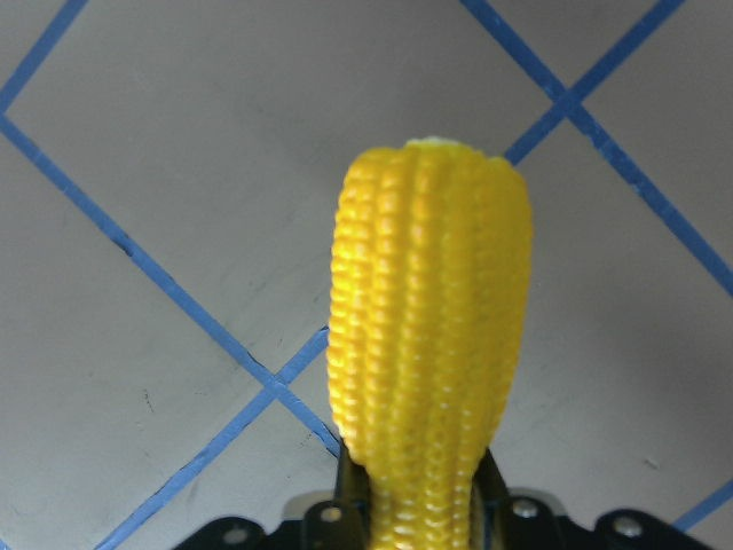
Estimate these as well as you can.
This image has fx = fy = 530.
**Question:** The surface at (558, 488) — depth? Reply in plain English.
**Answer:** Around 33.3 cm.

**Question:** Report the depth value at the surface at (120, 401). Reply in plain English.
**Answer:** 34.8 cm or so.

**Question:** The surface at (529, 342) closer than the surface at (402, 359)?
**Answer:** No.

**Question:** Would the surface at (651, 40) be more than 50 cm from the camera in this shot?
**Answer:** No.

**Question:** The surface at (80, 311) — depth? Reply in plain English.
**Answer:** Roughly 33.9 cm from the viewpoint.

